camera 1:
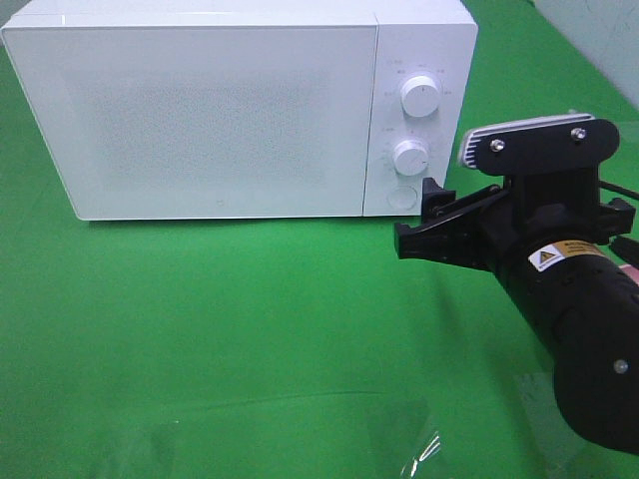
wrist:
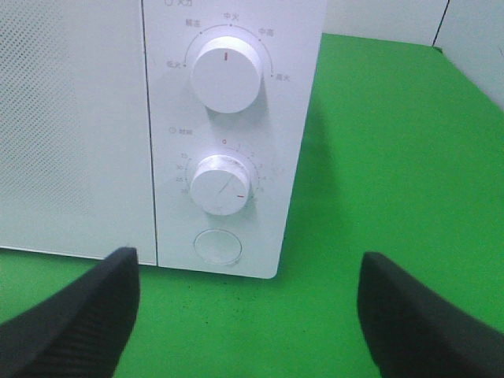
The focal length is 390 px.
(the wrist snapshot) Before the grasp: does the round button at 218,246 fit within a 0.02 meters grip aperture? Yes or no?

no

